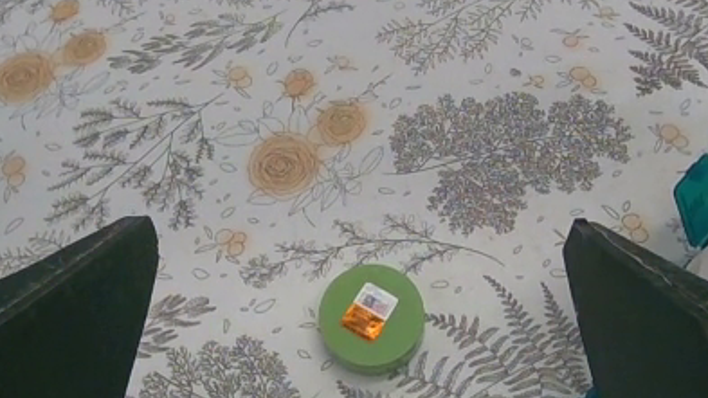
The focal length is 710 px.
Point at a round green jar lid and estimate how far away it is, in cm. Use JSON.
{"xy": [384, 353], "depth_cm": 31.8}
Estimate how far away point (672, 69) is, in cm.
40.7
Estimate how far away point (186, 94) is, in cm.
42.1
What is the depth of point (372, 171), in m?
0.385
